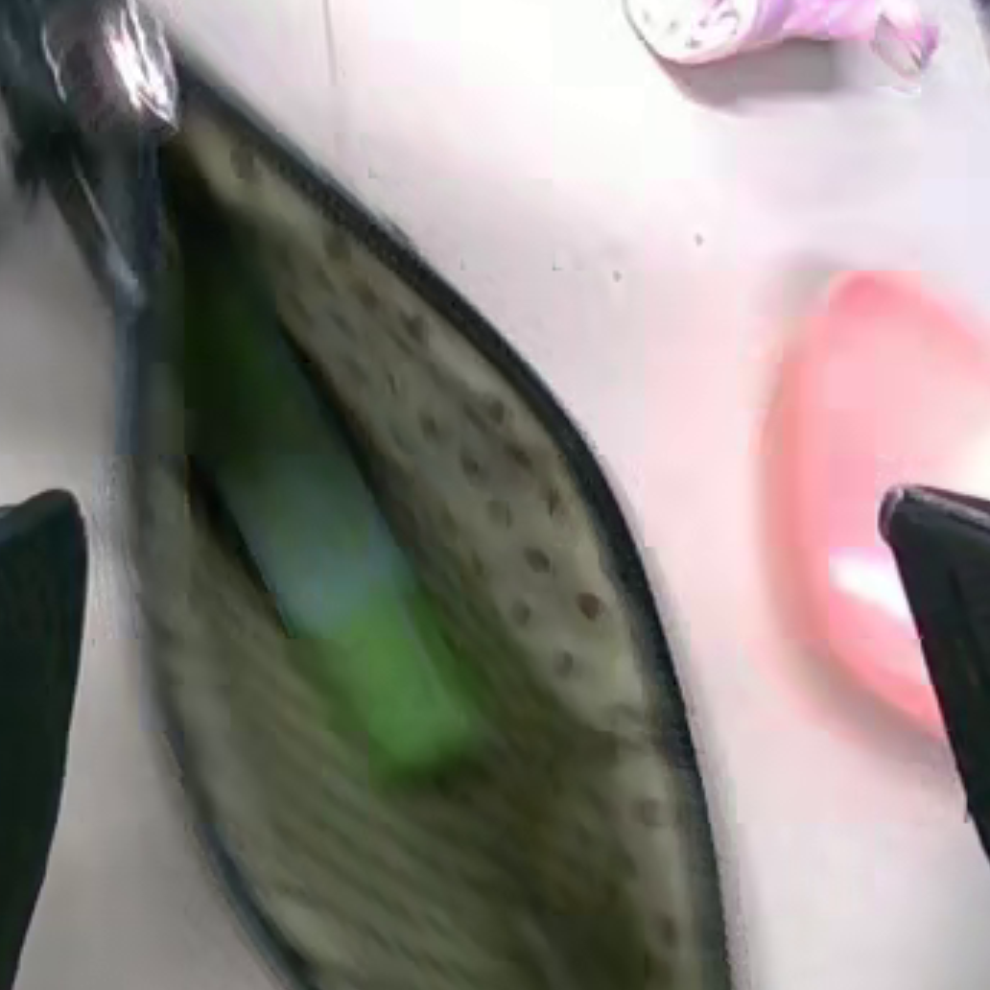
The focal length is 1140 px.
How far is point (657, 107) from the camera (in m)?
0.386
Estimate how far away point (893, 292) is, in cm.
37.1
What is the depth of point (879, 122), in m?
0.464
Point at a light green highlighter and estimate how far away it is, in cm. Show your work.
Location: (283, 467)
Opposite edges: (245, 541), (363, 480)
Span in pixels = sqrt((363 - 245)^2 + (541 - 480)^2) = 133 px
Real span: about 2.6 cm
Distance = focal length * real span / span in pixels = 1140 * 2.6 / 133 = 22.3 cm
